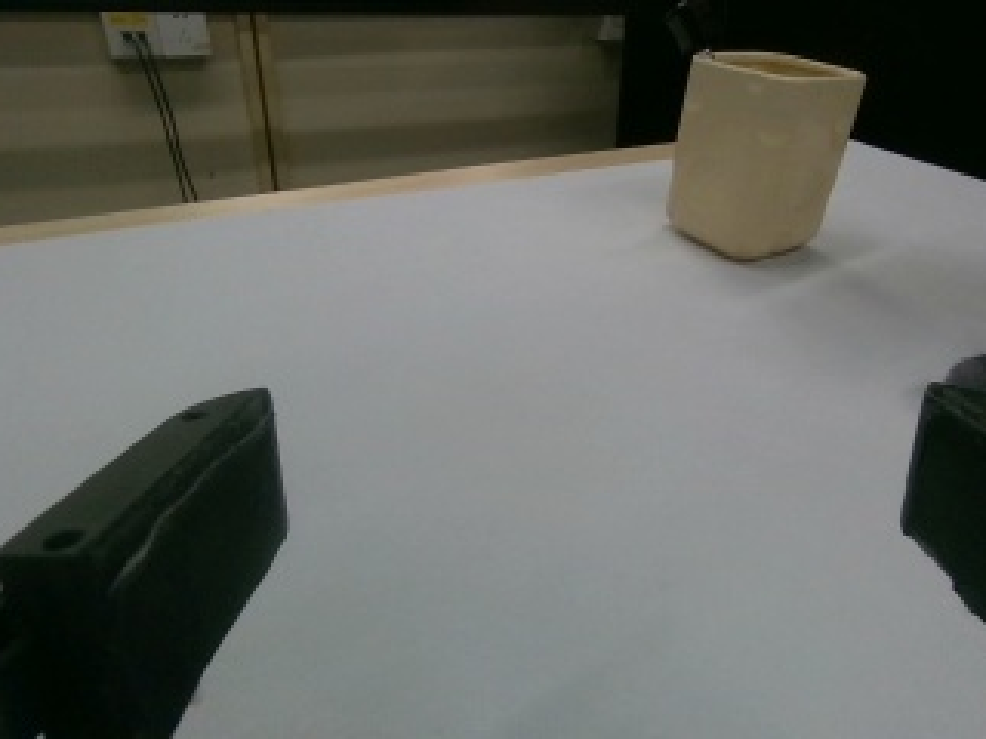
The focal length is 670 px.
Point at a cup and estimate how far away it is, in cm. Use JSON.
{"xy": [768, 109], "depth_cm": 36.3}
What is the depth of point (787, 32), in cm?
108.4
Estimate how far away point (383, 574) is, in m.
0.203
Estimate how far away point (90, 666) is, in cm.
5.8
